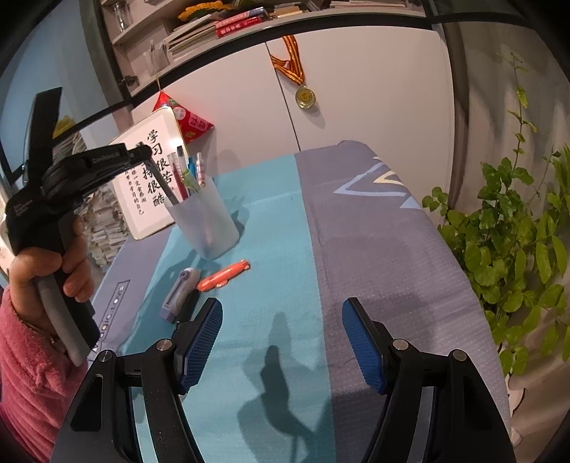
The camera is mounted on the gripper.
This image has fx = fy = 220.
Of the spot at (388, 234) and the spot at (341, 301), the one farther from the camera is the spot at (388, 234).
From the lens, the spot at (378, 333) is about 8.0cm away.
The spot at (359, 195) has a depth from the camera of 29.8cm.
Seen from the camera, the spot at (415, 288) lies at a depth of 17.4cm.
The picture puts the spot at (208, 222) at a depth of 25.8cm.
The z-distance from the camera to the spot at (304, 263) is 23.9cm.
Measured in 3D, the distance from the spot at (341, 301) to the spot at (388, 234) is 10.0cm.
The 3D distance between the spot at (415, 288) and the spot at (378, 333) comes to 12.6cm.
